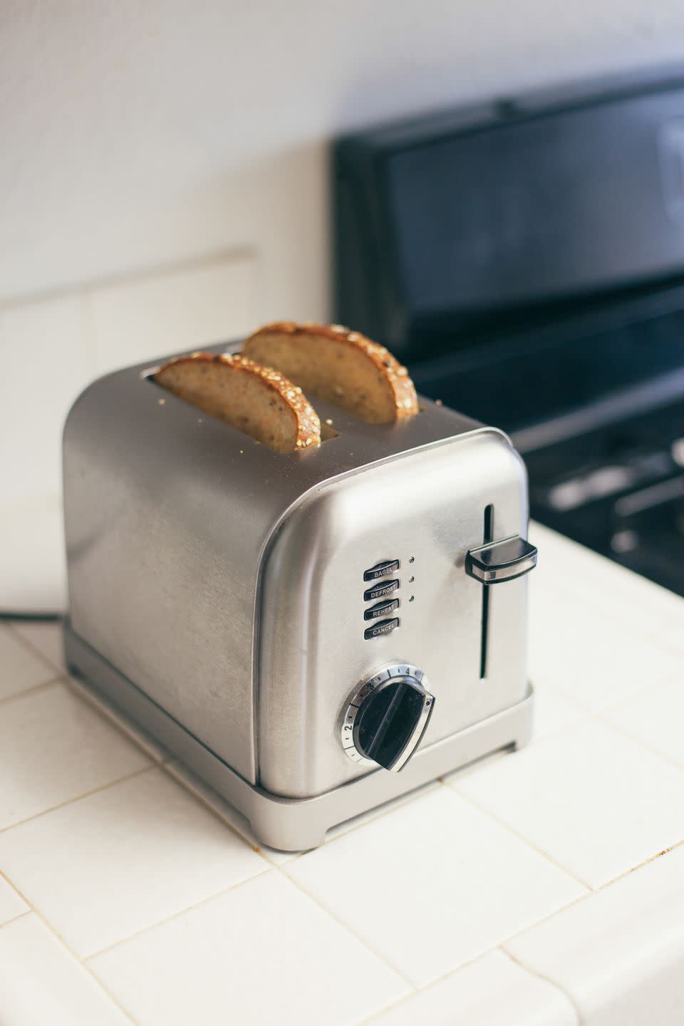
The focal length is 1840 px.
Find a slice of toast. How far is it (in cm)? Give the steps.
Location: (338, 368)
Endpoints: (256, 333), (417, 403)
Span in pixels = √((417 - 256)² + (403 - 333)²) = 176 px
Physical span ≈ 9.6 cm
Depth = focal length · physical span / span in pixels = 1840 · 9.6 / 176 = 100.4 cm
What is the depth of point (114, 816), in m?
0.968
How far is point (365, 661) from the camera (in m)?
0.920
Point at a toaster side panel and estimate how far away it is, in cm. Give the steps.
Location: (165, 559)
Endpoints: (116, 377), (245, 778)
Span in pixels = √((245 - 116)² + (778 - 377)²) = 421 px
Physical span ≈ 22.0 cm
Depth = focal length · physical span / span in pixels = 1840 · 22.0 / 421 = 96.2 cm
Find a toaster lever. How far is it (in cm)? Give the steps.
Location: (501, 560)
Endpoints: (466, 568), (536, 552)
Span in pixels = √((536 - 466)² + (568 - 552)²) = 72 px
Physical span ≈ 3.6 cm
Depth = focal length · physical span / span in pixels = 1840 · 3.6 / 72 = 92.0 cm
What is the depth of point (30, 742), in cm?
102.2
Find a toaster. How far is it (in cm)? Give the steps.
Location: (298, 599)
Endpoints: (63, 496), (531, 697)
Span in pixels = √((531 - 63)² + (697 - 496)²) = 509 px
Physical span ≈ 25.9 cm
Depth = focal length · physical span / span in pixels = 1840 · 25.9 / 509 = 93.6 cm
